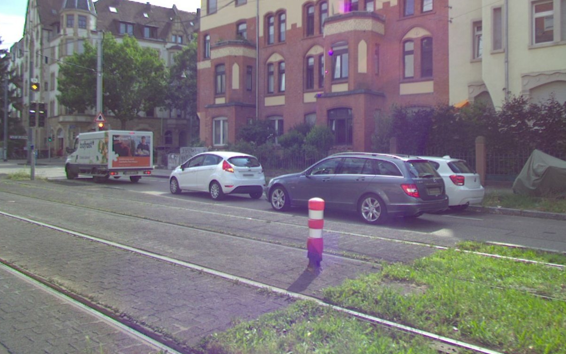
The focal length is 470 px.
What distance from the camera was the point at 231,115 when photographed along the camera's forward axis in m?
31.9

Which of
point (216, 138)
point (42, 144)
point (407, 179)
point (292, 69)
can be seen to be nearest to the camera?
point (407, 179)

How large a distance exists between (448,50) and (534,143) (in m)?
9.31

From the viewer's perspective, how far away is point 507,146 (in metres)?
16.1

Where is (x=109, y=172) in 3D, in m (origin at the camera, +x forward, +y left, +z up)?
(21.34, 7.77, 0.24)

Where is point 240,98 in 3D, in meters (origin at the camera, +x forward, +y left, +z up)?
(32.23, 2.91, 5.33)

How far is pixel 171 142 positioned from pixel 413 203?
61742 millimetres

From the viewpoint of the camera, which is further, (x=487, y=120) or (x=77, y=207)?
(x=487, y=120)

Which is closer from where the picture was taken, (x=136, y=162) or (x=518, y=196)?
(x=518, y=196)

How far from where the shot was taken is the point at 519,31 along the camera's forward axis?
1920cm

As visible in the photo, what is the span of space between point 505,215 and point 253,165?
706 centimetres

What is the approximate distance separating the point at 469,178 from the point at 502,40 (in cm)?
1133

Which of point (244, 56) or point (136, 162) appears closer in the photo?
point (136, 162)

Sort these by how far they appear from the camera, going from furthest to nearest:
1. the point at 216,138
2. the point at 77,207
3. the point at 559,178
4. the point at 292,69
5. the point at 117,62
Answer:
the point at 117,62 → the point at 216,138 → the point at 292,69 → the point at 559,178 → the point at 77,207

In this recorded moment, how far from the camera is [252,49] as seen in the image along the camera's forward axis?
3265 centimetres

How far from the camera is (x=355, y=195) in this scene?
9.97m

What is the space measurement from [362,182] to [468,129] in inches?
350

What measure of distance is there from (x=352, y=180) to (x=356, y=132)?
50.2ft

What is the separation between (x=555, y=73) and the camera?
723 inches

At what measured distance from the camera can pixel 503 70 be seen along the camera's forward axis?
19787 mm

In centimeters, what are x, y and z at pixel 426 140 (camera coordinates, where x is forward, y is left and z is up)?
(1804, -561, 139)

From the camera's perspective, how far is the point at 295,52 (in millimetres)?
30326

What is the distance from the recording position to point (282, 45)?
31.1m
